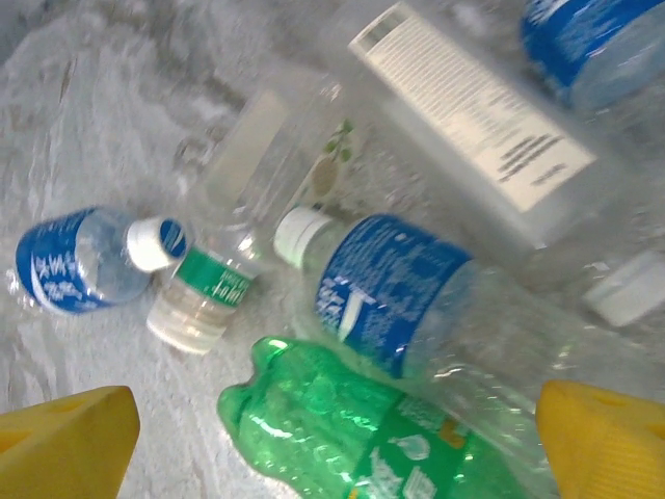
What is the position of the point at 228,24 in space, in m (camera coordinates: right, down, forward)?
(-0.087, -0.186, 0.332)

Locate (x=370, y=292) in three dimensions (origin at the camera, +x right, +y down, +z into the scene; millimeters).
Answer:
(14, 17, 159)

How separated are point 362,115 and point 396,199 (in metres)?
0.052

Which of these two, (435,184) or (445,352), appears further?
(435,184)

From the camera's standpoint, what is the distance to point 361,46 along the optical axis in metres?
0.204

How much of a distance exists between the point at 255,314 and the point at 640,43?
22.3cm

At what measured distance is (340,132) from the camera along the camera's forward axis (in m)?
0.216

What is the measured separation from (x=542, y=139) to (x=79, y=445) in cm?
17.4

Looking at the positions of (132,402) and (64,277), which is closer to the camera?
(132,402)

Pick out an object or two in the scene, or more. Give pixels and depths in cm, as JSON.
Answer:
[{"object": "green soda bottle", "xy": [353, 438], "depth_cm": 14.9}]

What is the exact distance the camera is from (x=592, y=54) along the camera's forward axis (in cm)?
16.9

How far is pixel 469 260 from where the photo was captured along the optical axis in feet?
0.519

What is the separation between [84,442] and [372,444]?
9.9 centimetres

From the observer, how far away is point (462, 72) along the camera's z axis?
0.180 m

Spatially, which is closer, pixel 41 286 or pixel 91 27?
pixel 41 286

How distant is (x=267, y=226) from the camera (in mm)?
207

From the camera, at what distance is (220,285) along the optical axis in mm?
210

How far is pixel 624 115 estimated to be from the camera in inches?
8.10
